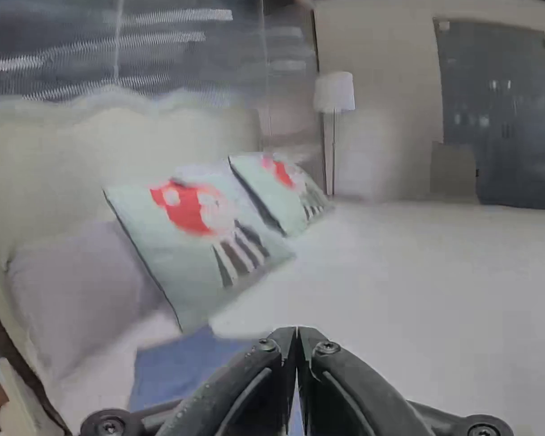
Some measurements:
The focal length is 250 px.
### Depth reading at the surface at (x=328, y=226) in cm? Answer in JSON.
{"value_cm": 102.4}

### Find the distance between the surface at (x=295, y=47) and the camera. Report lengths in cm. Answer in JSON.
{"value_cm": 212.9}

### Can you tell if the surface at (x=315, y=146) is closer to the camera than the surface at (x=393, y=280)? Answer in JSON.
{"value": false}

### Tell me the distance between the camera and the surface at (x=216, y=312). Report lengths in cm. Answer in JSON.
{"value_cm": 53.7}

